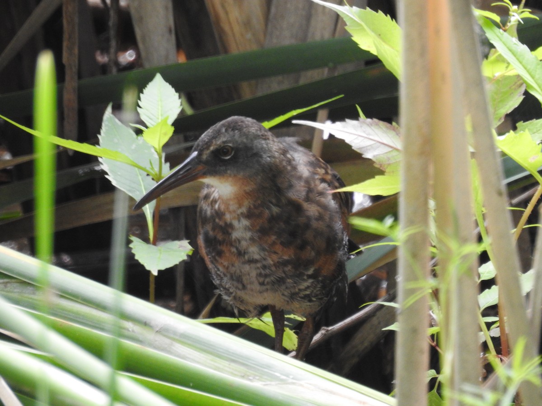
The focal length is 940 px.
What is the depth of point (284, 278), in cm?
49.8
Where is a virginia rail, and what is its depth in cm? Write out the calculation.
Location: (267, 222)
Edges: (217, 125), (312, 334)
Span in pixels = sqrt((312 - 217)^2 + (334 - 125)^2) = 230 px
Real span: about 12.2 cm
Depth = focal length * real span / span in pixels = 940 * 12.2 / 230 = 49.9 cm
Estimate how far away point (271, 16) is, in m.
0.582
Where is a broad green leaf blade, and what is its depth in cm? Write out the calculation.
Location: (135, 153)
Edges: (106, 108), (151, 233)
Span in pixels = sqrt((151 - 106)^2 + (233 - 108)^2) = 133 px
Real span: about 6.0 cm
Depth = focal length * real span / span in pixels = 940 * 6.0 / 133 = 42.4 cm
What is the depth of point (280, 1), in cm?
57.8
